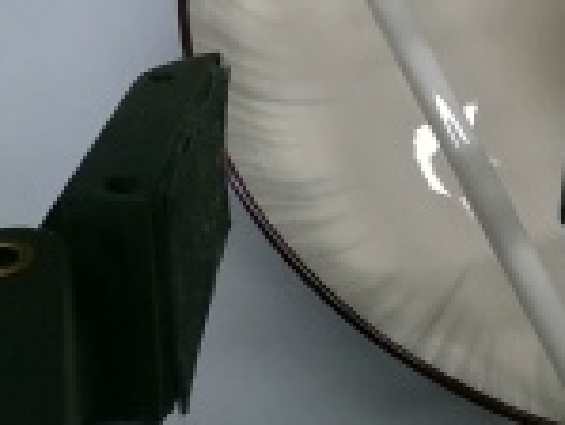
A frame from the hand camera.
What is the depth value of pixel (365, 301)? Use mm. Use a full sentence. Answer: Along the camera's viewing axis, pixel (365, 301) is 136 mm out.
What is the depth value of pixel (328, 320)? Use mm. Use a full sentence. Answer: Along the camera's viewing axis, pixel (328, 320) is 163 mm out.
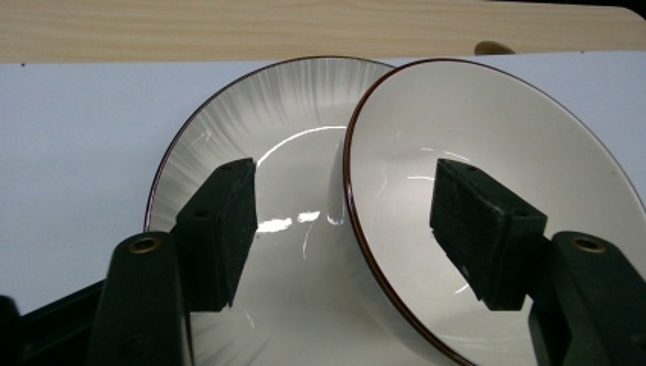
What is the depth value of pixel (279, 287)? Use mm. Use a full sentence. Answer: Along the camera's viewing axis, pixel (279, 287) is 145 mm out.
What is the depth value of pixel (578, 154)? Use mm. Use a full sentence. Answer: Along the camera's viewing axis, pixel (578, 154) is 133 mm out.
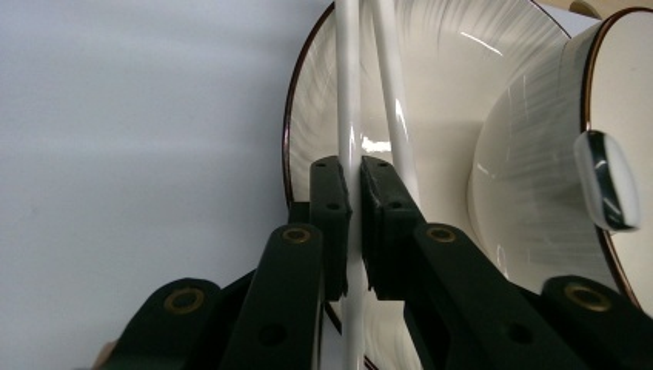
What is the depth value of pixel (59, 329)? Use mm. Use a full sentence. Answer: Along the camera's viewing axis, pixel (59, 329) is 93 mm out.
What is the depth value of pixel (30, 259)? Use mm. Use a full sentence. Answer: Along the camera's viewing axis, pixel (30, 259) is 94 mm out.
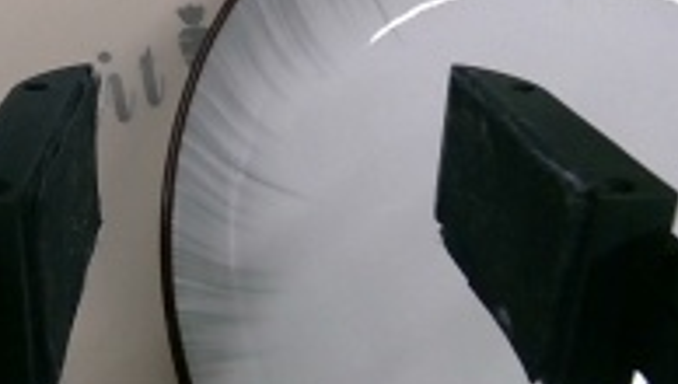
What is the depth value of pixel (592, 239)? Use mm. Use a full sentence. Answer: Along the camera's viewing axis, pixel (592, 239) is 81 mm out.
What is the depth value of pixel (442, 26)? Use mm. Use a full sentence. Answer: Along the camera's viewing axis, pixel (442, 26) is 187 mm out.
